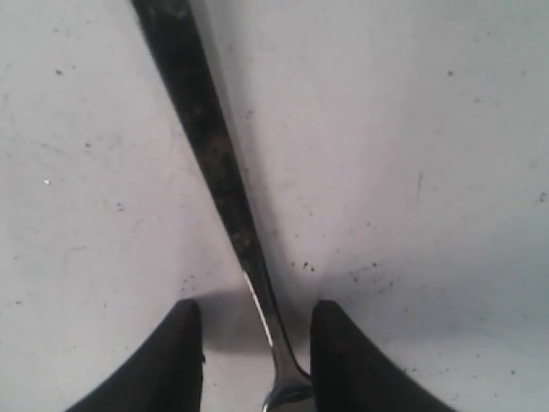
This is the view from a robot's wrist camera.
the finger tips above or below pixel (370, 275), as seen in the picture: Below
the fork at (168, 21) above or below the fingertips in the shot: Above
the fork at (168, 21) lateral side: Left
